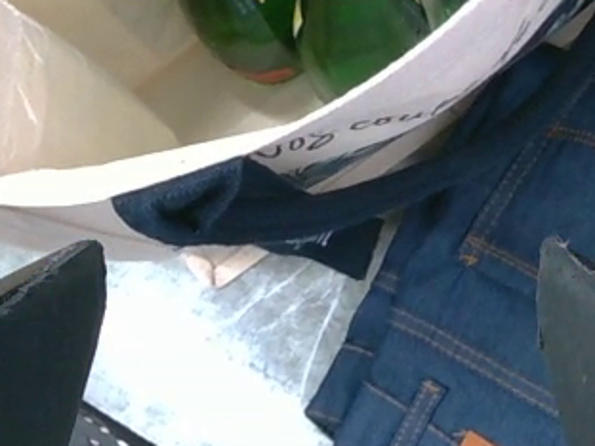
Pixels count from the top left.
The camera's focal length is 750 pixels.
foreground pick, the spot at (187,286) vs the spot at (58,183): the spot at (58,183)
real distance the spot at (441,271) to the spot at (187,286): 15.1 cm
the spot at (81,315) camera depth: 14.0 cm
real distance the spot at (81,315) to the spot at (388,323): 27.0 cm
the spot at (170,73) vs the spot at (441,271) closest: the spot at (441,271)
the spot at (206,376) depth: 43.9 cm
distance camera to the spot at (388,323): 39.3 cm
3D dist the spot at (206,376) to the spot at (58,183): 25.0 cm
